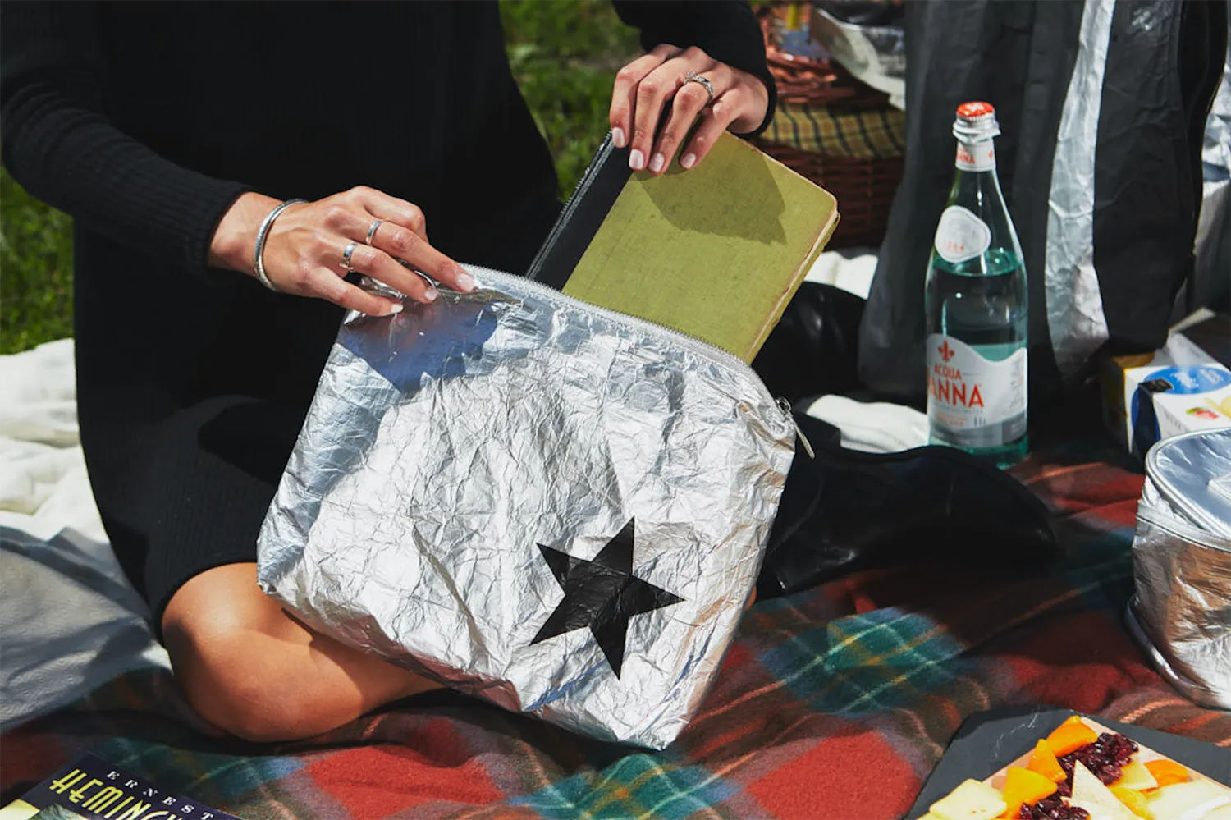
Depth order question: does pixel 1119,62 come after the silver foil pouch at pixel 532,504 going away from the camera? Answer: Yes.
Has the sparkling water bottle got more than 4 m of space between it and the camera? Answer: No.
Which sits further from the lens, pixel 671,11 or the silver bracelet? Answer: Pixel 671,11.
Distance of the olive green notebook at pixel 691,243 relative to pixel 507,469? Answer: 0.19 m.
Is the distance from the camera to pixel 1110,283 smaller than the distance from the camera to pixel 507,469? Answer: No.
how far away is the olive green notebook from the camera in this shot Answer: 1.31 m.
